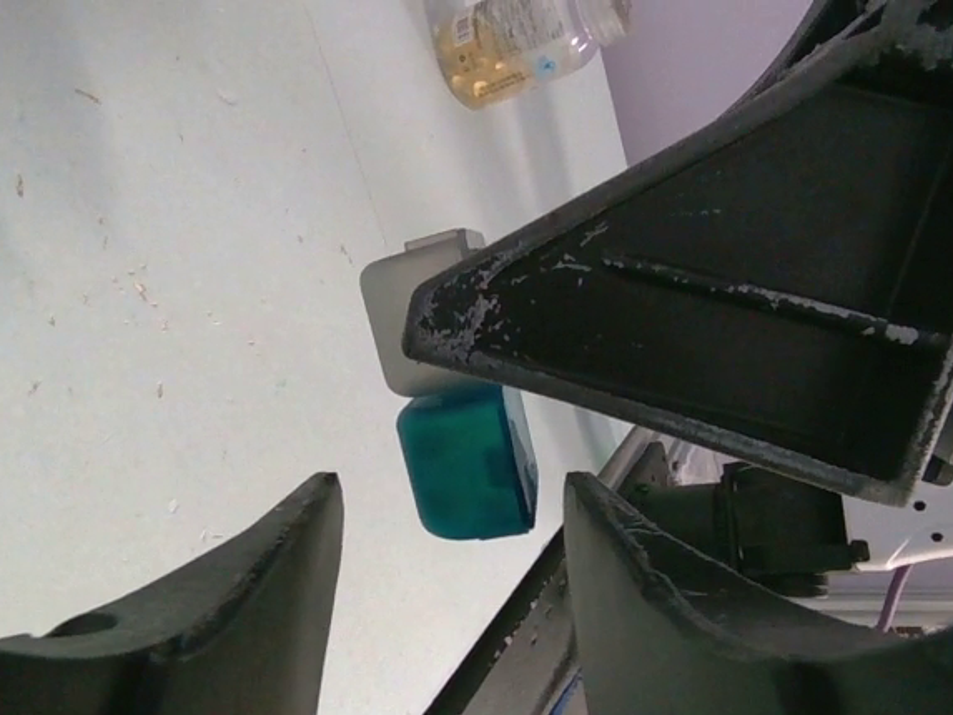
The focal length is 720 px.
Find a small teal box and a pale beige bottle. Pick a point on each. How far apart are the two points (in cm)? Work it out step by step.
Small teal box: pixel (463, 428), depth ≈ 13.3 cm
Pale beige bottle: pixel (511, 42), depth ≈ 36.1 cm
Offset in the image plane ≈ 18.8 cm
Depth offset = 36.1 - 13.3 = 22.8 cm
Total distance = √(offset in the image plane² + depth offset²) = √(18.8² + 22.8²) = 29.6 cm
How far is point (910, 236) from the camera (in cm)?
10.4
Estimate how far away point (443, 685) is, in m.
0.30
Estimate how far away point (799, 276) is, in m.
0.11
